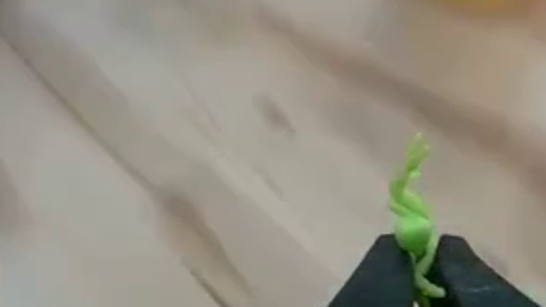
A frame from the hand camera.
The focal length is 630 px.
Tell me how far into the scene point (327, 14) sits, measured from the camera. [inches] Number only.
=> 13.5
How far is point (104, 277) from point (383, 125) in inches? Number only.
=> 6.2
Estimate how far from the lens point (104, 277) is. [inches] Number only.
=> 12.8
